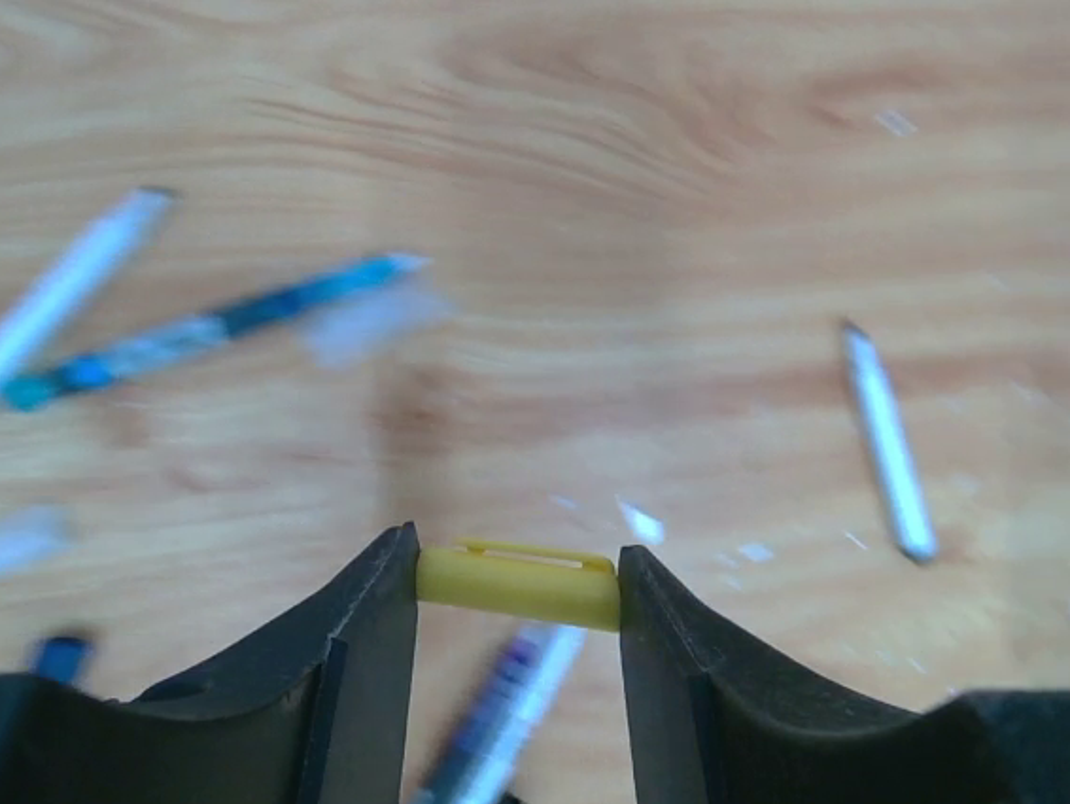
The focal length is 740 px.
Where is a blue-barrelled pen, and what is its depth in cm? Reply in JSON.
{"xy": [165, 345], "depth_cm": 20.8}
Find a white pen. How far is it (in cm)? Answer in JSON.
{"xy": [914, 530], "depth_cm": 25.4}
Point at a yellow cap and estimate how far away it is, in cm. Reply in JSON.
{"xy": [532, 581], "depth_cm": 14.3}
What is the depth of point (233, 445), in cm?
22.2
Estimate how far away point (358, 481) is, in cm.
22.9
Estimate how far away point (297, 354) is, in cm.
22.2
